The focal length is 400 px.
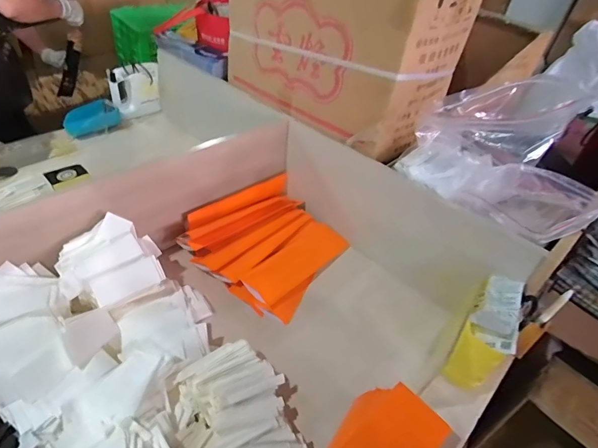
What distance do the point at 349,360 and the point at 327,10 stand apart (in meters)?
0.63

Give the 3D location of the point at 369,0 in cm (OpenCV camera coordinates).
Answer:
(11.8, -38.2, 68.9)

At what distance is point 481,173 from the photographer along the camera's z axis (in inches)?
28.13

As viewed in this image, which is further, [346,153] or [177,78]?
[177,78]

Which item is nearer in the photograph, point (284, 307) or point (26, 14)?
point (284, 307)

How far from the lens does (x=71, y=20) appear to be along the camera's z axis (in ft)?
4.23

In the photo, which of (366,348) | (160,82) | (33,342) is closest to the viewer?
(33,342)

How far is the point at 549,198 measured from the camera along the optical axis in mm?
682

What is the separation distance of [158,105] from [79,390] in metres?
0.89

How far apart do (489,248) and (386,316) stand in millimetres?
211

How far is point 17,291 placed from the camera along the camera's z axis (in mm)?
554

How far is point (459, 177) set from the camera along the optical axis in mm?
750

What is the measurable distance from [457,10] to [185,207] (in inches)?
23.87

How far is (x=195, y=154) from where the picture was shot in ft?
2.63

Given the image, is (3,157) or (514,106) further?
(3,157)

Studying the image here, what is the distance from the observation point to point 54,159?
0.96 metres

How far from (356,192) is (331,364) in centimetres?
36.0

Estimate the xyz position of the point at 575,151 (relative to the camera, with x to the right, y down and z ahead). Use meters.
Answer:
(0.842, -0.223, 1.300)

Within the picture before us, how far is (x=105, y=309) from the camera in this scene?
578mm

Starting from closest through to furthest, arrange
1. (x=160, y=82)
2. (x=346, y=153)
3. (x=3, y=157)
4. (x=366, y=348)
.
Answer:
(x=366, y=348), (x=346, y=153), (x=3, y=157), (x=160, y=82)

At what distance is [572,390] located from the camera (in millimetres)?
866

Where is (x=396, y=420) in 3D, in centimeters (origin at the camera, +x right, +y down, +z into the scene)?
(12.4, 25.5, 52.6)

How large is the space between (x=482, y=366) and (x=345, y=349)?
0.21 m
